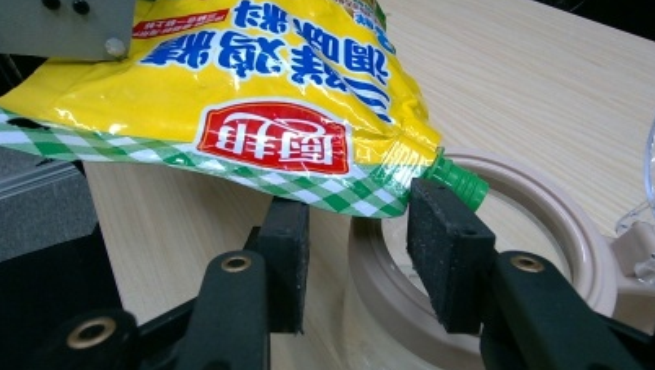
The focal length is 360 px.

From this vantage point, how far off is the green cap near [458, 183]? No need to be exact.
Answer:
Roughly 95 mm.
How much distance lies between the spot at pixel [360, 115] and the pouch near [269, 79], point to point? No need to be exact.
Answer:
Roughly 32 mm.
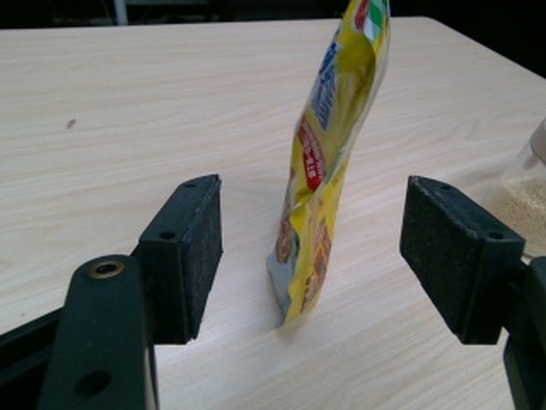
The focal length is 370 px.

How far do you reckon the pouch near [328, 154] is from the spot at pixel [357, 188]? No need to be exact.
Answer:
Roughly 191 mm.
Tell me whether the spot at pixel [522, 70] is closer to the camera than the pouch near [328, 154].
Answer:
No.
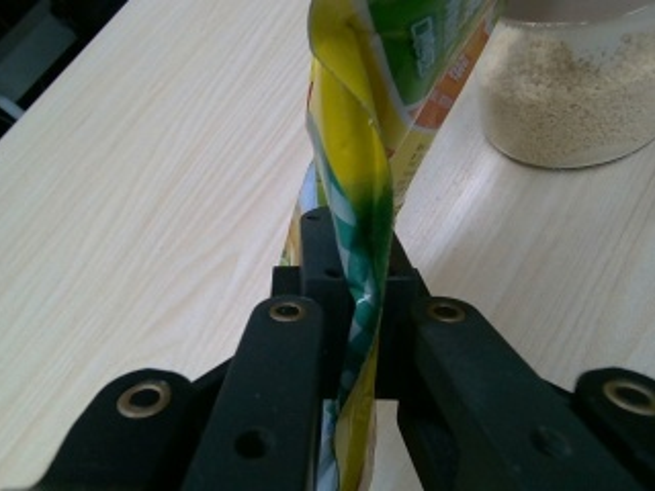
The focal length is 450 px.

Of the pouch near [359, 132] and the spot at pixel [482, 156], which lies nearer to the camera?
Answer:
The pouch near [359, 132].
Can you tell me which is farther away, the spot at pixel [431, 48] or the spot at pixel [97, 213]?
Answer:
The spot at pixel [97, 213].
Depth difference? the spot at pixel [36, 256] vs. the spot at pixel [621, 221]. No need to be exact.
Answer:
Roughly 136 mm.
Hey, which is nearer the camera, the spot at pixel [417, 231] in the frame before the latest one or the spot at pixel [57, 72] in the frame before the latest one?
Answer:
The spot at pixel [417, 231] in the frame before the latest one.
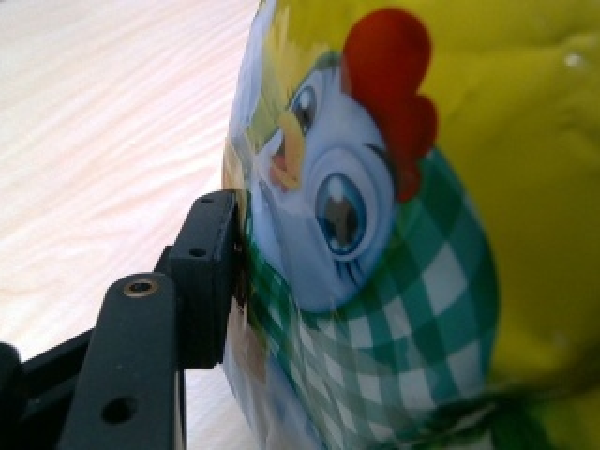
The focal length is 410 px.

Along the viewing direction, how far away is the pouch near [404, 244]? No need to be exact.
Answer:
Roughly 55 mm.
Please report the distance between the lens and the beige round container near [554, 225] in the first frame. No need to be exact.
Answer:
Roughly 120 mm.
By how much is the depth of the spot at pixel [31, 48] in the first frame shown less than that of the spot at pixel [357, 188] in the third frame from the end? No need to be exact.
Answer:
226 mm.
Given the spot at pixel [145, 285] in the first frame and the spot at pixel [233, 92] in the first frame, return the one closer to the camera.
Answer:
The spot at pixel [233, 92] in the first frame.
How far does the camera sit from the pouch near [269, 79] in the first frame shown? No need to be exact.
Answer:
Roughly 113 mm.
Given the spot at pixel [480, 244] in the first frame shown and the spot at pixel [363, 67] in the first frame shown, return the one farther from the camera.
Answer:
The spot at pixel [363, 67] in the first frame shown.
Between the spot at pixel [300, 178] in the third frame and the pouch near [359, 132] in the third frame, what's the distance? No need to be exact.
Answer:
Roughly 184 mm.
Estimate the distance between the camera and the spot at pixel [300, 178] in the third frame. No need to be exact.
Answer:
Roughly 254 mm.
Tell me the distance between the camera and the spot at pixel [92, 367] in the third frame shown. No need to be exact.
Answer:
Roughly 244 mm.
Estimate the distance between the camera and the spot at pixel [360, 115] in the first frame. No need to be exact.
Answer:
Roughly 107 mm.
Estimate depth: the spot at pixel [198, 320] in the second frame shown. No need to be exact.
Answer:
Roughly 85 mm.
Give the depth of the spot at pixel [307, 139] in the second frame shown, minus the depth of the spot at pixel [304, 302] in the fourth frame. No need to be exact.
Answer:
79 mm.
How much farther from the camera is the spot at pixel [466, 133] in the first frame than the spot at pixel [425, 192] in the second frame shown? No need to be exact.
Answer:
201 mm.
